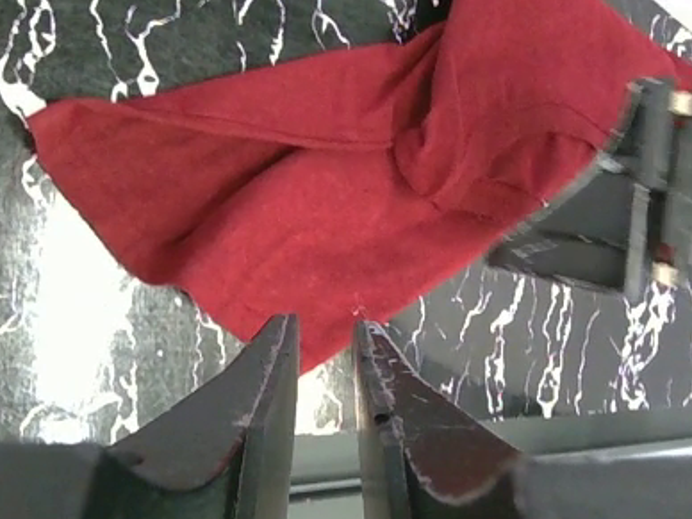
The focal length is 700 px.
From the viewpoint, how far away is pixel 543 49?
46.7 cm

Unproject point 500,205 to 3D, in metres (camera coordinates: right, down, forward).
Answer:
(0.106, -0.037, 0.479)

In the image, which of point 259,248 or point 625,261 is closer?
point 625,261

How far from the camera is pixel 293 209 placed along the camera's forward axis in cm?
40.0

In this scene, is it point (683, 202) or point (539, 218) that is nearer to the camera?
point (683, 202)

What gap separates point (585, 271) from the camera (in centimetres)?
34.2

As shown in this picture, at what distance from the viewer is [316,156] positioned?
0.406 metres

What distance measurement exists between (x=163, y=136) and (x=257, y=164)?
5.6 cm

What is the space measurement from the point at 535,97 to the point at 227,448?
0.432 m

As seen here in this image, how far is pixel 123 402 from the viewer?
1.242 ft

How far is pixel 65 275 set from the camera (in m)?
0.354

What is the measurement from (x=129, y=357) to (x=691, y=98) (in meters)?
0.307

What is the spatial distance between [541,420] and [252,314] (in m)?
0.284

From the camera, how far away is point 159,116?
0.356 metres

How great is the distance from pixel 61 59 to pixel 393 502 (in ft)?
1.060

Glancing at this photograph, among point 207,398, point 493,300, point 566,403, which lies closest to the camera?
point 207,398

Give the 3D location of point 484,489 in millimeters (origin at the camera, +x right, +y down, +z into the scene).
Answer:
(8, 14, 43)

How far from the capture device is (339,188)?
16.37 inches

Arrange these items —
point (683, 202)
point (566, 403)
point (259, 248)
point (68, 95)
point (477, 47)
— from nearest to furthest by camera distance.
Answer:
point (683, 202) < point (68, 95) < point (259, 248) < point (477, 47) < point (566, 403)

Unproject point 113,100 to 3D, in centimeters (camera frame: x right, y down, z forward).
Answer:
(-12.0, -8.2, 35.5)

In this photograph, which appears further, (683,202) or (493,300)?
(493,300)

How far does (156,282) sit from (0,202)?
0.278 ft

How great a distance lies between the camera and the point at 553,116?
47.0cm
